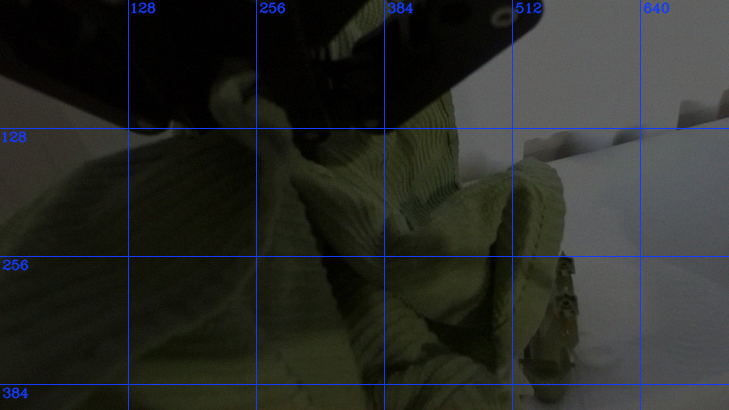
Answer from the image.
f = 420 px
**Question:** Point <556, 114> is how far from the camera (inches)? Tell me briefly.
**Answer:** That's 21.0 inches.

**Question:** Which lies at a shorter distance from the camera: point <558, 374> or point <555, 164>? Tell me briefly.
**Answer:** It looks like point <558, 374> is nearer.

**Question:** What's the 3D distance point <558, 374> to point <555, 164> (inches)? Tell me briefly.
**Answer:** They're about 12.4 inches apart.

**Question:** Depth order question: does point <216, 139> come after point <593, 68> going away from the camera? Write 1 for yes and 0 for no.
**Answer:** 0

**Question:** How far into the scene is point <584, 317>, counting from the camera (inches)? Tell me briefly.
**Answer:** It's about 13.4 inches away.

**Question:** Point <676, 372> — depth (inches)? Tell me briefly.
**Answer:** Close to 11.3 inches.

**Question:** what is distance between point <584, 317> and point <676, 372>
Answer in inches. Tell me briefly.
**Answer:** About 2.7 inches.

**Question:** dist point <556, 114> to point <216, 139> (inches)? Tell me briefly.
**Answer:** roughly 20.1 inches

